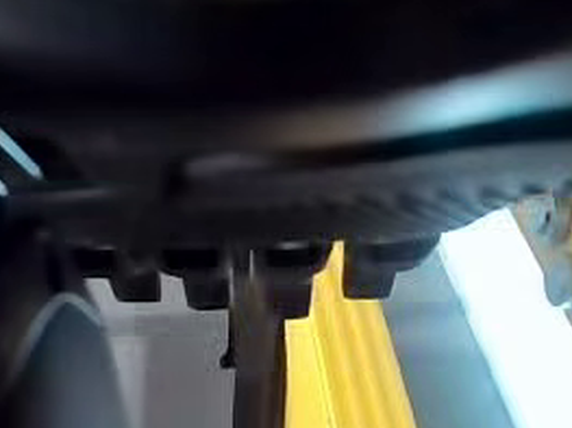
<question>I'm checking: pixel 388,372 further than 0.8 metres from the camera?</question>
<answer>No</answer>
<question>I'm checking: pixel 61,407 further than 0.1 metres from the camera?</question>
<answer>No</answer>
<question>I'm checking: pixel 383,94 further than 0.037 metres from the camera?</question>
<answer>Yes</answer>
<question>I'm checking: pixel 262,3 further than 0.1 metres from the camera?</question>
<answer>No</answer>
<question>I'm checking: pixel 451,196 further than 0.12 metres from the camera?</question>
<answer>No</answer>
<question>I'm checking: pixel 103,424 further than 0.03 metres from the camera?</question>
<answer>Yes</answer>
